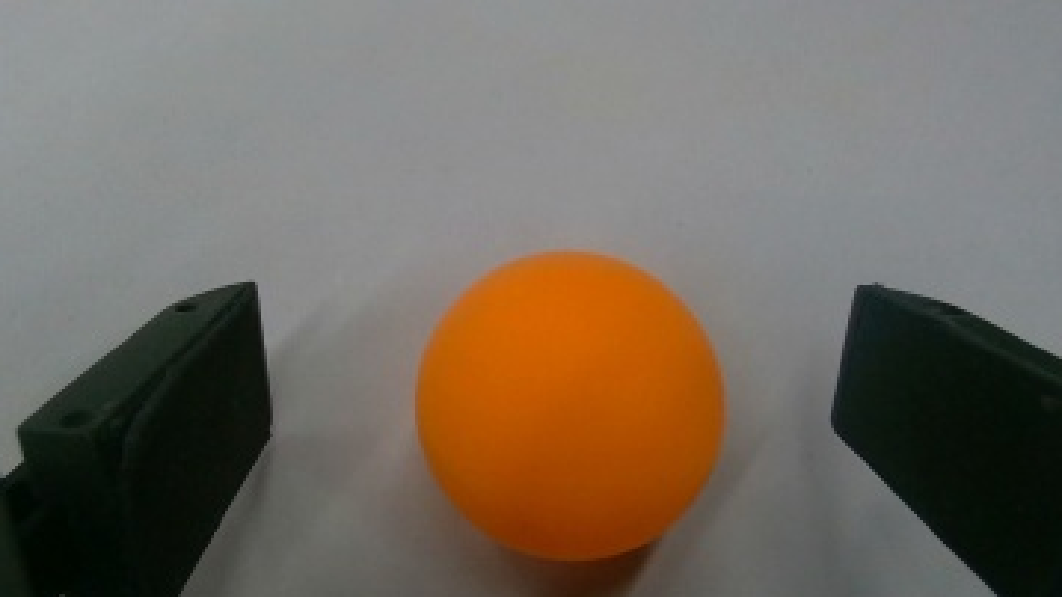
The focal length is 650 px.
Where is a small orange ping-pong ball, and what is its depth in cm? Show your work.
Position in the image: (568, 378)
Opposite edges: (462, 297), (678, 514)
Size in the image = sqrt((678 - 462)^2 + (514 - 297)^2) = 306 px
Actual size: about 3.7 cm
Distance from the camera = focal length * actual size / size in the image = 650 * 3.7 / 306 = 7.9 cm
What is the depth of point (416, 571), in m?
0.094
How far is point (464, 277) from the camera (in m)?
0.115
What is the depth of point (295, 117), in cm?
12.6
